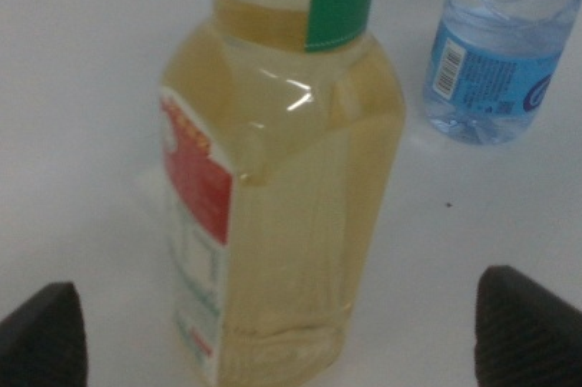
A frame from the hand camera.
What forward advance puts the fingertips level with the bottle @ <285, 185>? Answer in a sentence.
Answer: The gripper's remaining advance to be level with the bottle @ <285, 185> is 2.7 in.
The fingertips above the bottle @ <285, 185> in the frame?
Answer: No.
